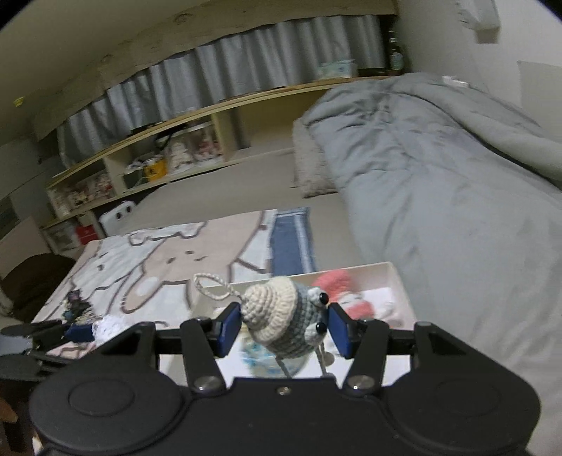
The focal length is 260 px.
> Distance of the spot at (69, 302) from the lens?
Approximately 0.437 m.
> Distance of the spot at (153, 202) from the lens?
Approximately 1.044 m.
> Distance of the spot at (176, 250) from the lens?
Approximately 0.645 m.
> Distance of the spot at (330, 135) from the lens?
Approximately 0.698 m.
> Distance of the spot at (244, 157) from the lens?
Approximately 1.209 m.
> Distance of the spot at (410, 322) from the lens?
Approximately 0.292 m.
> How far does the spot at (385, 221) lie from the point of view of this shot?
It's 0.428 m away.
